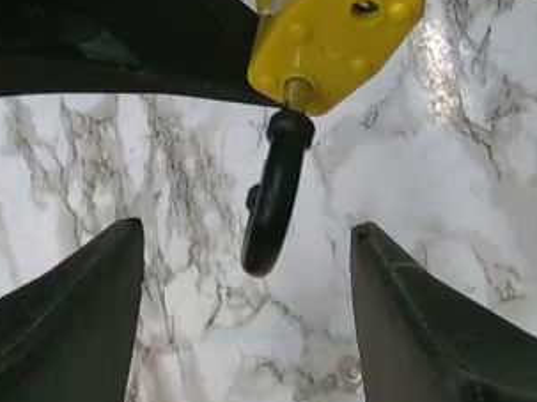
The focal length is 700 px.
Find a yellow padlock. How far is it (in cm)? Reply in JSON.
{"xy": [335, 13], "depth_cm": 14.4}
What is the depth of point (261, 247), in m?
0.14
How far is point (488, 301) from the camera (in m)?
0.34
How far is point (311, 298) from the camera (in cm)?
38.9
